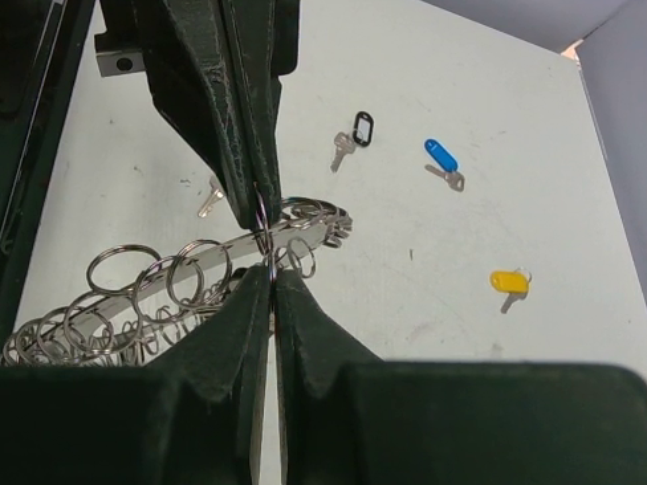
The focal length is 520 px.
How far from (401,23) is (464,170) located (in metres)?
0.220

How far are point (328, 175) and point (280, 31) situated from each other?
0.333m

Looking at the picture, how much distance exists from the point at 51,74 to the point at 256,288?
40.6cm

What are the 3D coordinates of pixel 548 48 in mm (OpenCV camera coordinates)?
(370, -322, 873)

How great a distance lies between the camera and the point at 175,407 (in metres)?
0.040

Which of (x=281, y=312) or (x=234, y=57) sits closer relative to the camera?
(x=281, y=312)

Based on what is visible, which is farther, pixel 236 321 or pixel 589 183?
pixel 589 183

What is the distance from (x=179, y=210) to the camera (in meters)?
0.440

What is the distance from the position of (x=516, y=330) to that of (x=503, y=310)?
24mm

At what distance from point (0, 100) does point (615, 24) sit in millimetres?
842

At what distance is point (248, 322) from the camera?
0.102 meters

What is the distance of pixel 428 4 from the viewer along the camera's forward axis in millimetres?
728

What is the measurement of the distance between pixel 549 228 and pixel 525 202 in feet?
0.142

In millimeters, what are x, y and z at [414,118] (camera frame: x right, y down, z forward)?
(106, -147, 621)

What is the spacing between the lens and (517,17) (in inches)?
31.94

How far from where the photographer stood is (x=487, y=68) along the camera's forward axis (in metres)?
0.728

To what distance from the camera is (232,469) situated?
0.062 metres

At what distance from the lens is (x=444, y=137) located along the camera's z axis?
0.633 meters

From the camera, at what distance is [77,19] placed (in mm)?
461

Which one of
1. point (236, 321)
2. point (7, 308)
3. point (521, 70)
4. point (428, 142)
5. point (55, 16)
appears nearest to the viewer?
point (236, 321)

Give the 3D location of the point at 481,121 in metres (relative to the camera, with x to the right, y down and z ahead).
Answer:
(0.202, -0.156, 0.677)

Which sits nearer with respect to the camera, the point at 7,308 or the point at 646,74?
the point at 7,308

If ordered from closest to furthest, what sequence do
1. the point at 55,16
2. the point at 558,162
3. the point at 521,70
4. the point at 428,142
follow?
the point at 55,16, the point at 428,142, the point at 558,162, the point at 521,70
